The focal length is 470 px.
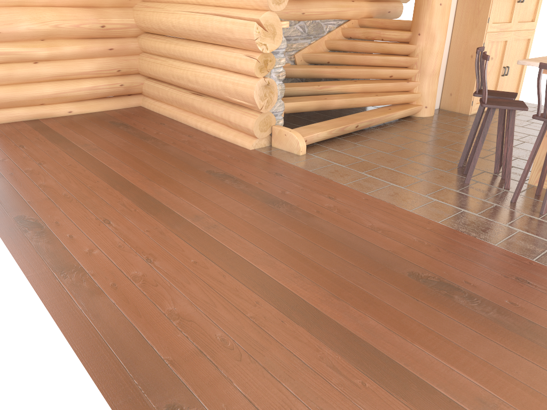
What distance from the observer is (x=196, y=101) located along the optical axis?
22.3 ft

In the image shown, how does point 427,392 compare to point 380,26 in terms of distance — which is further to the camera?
point 380,26

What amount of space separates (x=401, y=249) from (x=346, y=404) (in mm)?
1680

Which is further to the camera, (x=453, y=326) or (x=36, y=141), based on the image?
(x=36, y=141)

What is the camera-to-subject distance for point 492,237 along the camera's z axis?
3940mm

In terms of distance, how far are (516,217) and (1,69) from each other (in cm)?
673

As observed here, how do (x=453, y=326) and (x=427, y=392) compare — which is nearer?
(x=427, y=392)

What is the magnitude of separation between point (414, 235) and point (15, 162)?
4.38m

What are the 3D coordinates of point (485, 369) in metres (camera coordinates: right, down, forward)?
(1.14, 0.88, 2.55)

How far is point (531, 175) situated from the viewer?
507 cm

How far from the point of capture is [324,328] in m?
2.82

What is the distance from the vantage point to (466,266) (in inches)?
138

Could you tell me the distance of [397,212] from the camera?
14.3ft

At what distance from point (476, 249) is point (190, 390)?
99.0 inches

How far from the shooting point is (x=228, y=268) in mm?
3411

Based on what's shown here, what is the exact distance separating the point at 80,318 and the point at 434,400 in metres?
2.04

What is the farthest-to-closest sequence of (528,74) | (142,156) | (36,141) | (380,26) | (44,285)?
(528,74) > (380,26) > (36,141) > (142,156) > (44,285)

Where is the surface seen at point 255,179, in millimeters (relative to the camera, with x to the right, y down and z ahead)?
(-196, -276, 5048)

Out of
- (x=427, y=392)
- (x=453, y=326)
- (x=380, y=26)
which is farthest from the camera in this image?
(x=380, y=26)

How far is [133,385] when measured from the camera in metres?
2.38

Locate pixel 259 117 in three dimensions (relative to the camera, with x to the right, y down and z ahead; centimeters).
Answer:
(-17, -109, 585)

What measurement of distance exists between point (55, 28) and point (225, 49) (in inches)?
105

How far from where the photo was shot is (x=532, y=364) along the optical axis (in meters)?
2.58
